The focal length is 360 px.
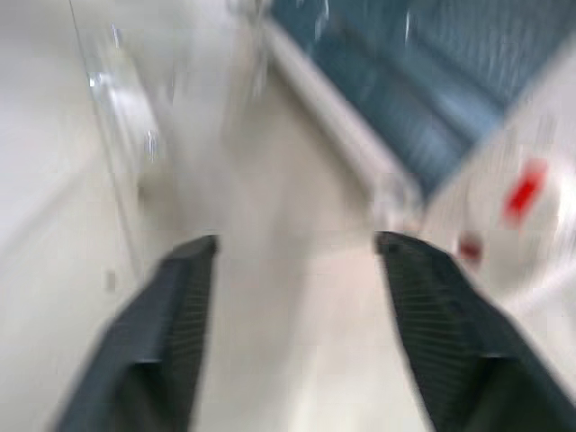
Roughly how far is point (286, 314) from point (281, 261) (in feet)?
0.112

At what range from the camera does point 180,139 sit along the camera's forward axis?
0.829 feet

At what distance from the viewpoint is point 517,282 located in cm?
17.8

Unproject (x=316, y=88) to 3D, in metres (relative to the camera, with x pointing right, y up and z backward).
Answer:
(0.025, 0.099, -0.274)

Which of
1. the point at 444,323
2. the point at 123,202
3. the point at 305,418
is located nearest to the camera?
the point at 444,323

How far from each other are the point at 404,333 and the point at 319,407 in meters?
0.087

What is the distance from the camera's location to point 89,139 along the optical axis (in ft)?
0.754

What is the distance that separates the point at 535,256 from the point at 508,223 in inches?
0.80

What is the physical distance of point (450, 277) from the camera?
72mm

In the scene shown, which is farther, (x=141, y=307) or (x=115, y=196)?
(x=115, y=196)

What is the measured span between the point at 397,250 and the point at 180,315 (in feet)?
0.180

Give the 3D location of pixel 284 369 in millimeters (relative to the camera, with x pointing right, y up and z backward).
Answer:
(0, -69, -158)

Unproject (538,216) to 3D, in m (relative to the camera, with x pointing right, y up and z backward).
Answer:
(0.110, 0.000, -0.151)

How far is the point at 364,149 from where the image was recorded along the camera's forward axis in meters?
0.243

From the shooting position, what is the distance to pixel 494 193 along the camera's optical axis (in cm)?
16.8

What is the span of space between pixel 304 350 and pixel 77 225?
0.133 meters

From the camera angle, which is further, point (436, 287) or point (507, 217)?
point (507, 217)

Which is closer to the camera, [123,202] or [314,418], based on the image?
[314,418]

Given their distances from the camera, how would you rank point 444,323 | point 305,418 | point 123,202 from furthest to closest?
point 123,202
point 305,418
point 444,323

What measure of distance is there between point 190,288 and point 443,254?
5.7 cm

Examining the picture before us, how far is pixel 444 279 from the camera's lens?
7.2 cm

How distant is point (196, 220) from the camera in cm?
20.8

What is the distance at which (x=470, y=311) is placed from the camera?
0.064 metres
